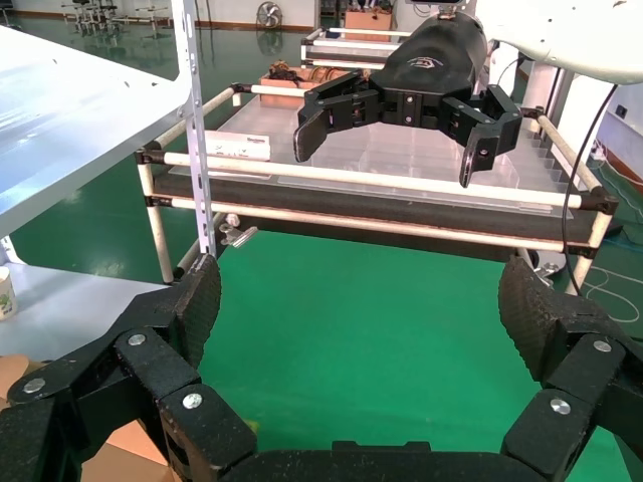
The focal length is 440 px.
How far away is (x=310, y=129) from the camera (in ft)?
0.935

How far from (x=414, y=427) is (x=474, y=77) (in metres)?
0.387

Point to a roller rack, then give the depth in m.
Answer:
[375, 190], 1.017 m

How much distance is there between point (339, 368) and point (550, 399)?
516 mm

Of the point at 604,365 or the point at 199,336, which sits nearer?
the point at 604,365

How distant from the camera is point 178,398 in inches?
3.38

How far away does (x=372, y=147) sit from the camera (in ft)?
3.839

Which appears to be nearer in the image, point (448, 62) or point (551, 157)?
point (448, 62)

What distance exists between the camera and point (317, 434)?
0.499 metres

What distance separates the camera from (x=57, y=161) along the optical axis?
441 millimetres

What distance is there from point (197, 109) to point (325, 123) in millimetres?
396

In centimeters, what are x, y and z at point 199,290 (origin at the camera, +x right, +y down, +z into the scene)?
(-3.7, 1.5, 13.4)

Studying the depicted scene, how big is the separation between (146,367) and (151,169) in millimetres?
1076

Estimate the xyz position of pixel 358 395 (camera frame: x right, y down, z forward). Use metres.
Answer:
(0.046, 0.193, 0.543)

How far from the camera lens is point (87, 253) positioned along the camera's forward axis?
206.2cm

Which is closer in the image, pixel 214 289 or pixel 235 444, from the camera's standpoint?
pixel 235 444

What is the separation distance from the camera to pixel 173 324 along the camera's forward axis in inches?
4.57

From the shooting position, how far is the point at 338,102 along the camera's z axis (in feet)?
0.983
